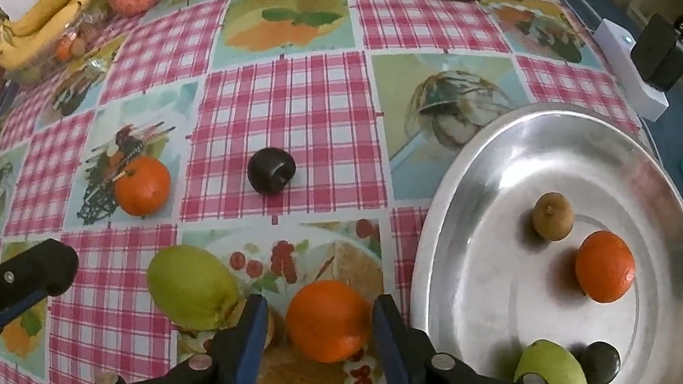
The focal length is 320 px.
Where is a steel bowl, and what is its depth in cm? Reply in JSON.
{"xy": [493, 287], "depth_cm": 14.3}
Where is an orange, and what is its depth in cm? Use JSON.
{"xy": [328, 318], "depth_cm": 12.0}
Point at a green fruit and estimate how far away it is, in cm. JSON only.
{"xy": [191, 287], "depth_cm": 13.0}
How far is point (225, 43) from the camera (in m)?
0.228
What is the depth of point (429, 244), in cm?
12.4
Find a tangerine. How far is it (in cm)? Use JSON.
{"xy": [143, 186], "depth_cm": 16.2}
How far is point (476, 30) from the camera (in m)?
0.204
